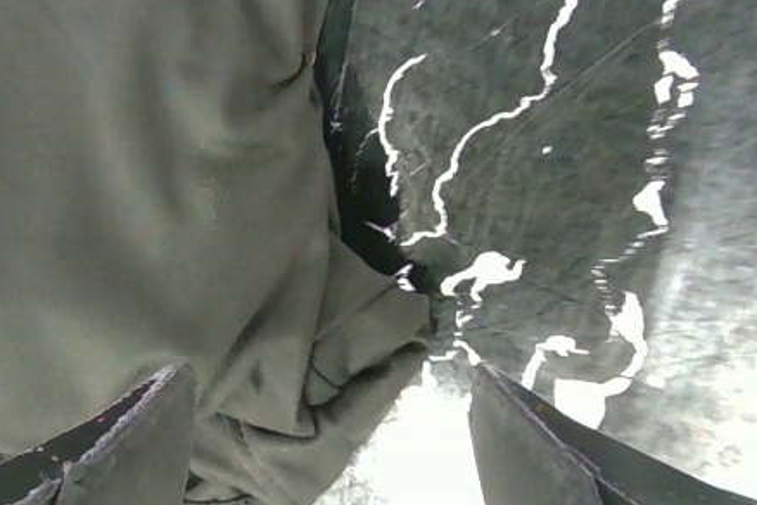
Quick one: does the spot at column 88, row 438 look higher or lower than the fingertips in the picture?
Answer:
Lower
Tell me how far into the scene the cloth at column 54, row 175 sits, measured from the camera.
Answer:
About 6.8 inches
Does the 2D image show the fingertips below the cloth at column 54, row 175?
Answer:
Yes
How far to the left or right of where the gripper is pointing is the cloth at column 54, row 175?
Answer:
2.8 inches left
